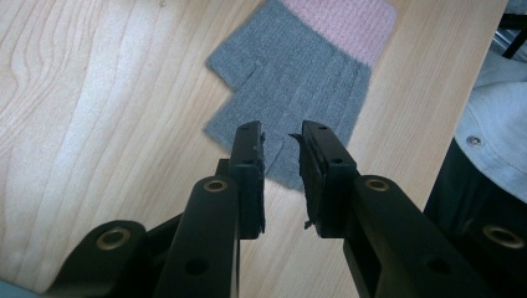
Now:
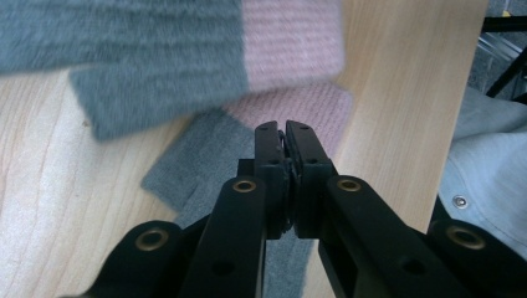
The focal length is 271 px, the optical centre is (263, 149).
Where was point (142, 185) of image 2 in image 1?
[207, 63]
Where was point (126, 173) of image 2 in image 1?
[193, 52]
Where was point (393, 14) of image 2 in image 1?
out of view
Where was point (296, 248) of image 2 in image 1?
hidden
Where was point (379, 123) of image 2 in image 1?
[416, 47]
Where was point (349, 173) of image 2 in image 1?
[385, 85]
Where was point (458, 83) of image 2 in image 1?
[490, 23]
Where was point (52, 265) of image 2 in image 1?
[126, 119]
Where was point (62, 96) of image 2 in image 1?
out of view
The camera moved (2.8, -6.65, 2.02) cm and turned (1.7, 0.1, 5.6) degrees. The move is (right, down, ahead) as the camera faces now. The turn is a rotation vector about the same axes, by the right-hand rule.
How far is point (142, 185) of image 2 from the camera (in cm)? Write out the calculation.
Same point in image 1: (207, 63)
Lens distortion: small
Corrected for the turn = (207, 63) rotated by (-1.7, -0.1, -5.6) degrees = (199, 78)
Shift in y = 78 - 185 = -107 px
Pixels from centre = 78 - 149 = -71 px
Depth = (focal length × move down - pixels from centre × move ahead) / shift = (271 × (-6.65) - (-71) × 2.02) / (-107) = (-1802.15 - (-143.42)) / (-107) = -1658.73 / (-107) = 15.5 cm
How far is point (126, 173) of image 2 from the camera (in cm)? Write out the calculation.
Same point in image 1: (193, 52)
Lens distortion: small
Corrected for the turn = (193, 52) rotated by (-1.7, -0.1, -5.6) degrees = (185, 68)
Shift in y = 68 - 173 = -105 px
Pixels from centre = 68 - 149 = -81 px
Depth = (focal length × move down - pixels from centre × move ahead) / shift = (271 × (-6.65) - (-81) × 2.02) / (-105) = (-1802.15 - (-163.62)) / (-105) = -1638.53 / (-105) = 15.6 cm
